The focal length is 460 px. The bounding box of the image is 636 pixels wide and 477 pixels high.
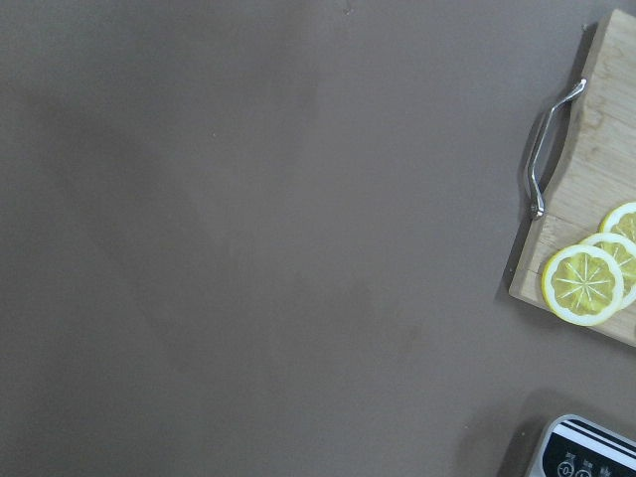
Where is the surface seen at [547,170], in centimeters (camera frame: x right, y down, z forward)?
(17.7, -5.5, 35.8)

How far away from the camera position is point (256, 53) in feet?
1.111

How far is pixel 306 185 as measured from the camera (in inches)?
13.23

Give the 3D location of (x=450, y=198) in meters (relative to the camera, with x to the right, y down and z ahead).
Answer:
(0.100, -0.032, 0.348)

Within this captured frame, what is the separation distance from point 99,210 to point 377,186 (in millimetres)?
196

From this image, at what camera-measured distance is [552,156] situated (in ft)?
1.182

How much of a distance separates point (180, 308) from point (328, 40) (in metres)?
0.224

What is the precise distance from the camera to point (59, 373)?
0.307m

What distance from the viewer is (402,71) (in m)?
0.351

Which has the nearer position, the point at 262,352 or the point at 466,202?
the point at 262,352

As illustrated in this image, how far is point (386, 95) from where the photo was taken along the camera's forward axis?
1.142ft

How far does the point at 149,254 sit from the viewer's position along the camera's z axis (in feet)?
1.048

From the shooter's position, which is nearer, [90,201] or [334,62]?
[90,201]

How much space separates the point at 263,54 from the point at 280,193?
10.4 cm

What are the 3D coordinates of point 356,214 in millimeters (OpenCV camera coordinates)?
(28, -20, 339)

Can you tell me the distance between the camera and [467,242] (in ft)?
1.140

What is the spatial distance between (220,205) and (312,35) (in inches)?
5.70

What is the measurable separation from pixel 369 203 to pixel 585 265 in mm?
161

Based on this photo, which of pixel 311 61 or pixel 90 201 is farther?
pixel 311 61

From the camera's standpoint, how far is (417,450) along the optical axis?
33.2 cm

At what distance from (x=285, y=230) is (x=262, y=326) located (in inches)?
2.76
